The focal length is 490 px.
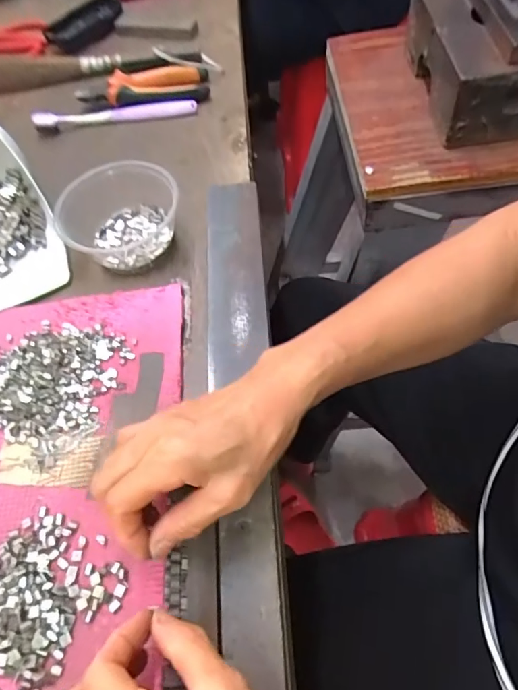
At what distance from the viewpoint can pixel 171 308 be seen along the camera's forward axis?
41.2 cm

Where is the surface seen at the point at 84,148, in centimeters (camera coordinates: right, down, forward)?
(-19.9, -22.5, 56.5)

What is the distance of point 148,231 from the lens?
0.453m

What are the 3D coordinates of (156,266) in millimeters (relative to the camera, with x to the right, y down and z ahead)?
(-94, -72, 450)

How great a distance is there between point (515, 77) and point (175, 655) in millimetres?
559

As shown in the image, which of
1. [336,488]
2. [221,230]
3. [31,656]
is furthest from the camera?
[336,488]

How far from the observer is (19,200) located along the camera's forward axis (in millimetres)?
480

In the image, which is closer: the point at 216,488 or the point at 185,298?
the point at 216,488

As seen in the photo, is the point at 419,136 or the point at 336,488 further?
the point at 336,488

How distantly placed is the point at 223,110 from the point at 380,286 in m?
0.335

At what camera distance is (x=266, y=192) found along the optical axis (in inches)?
56.88

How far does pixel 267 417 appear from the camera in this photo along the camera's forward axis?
0.276 metres

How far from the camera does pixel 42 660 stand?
11.38 inches

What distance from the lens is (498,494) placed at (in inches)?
16.76

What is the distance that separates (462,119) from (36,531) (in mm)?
538

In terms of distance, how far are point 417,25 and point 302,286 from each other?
12.92 inches

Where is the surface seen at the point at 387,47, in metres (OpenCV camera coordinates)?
(0.170, -0.395, 0.655)

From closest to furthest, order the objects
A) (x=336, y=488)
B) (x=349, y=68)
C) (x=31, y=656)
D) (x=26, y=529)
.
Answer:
(x=31, y=656)
(x=26, y=529)
(x=349, y=68)
(x=336, y=488)

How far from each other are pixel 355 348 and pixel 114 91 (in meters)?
0.446

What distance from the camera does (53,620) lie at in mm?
297

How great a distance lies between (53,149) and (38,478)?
0.394 m

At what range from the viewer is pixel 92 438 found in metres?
0.360

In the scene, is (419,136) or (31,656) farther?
(419,136)
